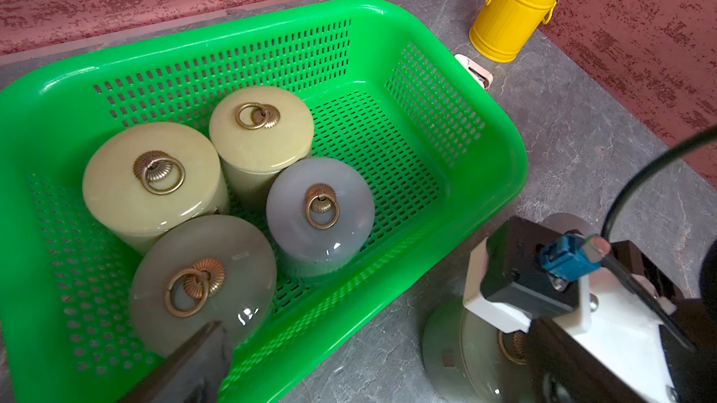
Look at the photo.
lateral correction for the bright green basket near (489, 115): Right
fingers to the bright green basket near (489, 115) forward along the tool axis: 24.4 centimeters
